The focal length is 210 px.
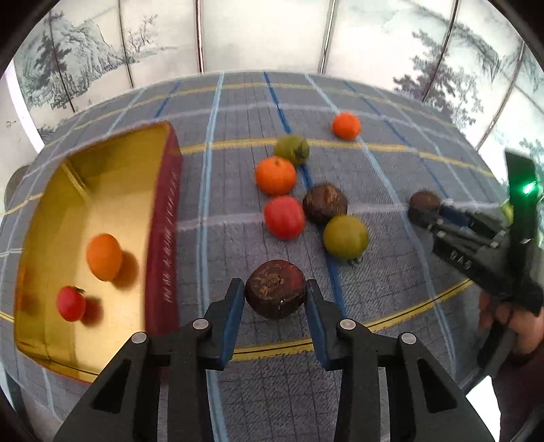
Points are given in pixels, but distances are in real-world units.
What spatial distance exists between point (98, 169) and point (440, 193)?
0.466 m

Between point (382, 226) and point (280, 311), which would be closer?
point (280, 311)

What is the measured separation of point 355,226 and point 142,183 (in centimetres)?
21.6

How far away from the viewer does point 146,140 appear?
0.615 ft

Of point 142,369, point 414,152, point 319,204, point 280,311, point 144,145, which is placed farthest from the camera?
point 414,152

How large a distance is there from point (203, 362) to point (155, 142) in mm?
224

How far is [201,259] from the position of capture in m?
0.158

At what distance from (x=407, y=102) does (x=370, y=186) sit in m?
0.476

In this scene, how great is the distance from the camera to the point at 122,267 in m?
0.147

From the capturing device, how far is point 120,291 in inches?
5.36

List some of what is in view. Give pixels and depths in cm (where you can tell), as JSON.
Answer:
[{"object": "small red tomato", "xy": [71, 303]}, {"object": "green tomato", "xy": [291, 150], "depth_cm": 19.4}, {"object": "dark brown fruit", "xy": [275, 289], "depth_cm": 11.1}, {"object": "gold tin", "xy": [101, 162], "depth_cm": 18.7}]

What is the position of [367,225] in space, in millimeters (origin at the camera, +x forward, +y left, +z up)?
(185, -90, 4)

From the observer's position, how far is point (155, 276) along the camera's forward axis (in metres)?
0.108

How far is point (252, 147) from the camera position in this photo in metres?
0.233

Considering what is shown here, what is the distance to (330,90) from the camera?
367 millimetres

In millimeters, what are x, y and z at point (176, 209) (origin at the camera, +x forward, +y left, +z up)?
(176, 87, 18)

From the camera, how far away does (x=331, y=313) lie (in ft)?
0.278

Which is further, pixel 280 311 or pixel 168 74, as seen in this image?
pixel 168 74
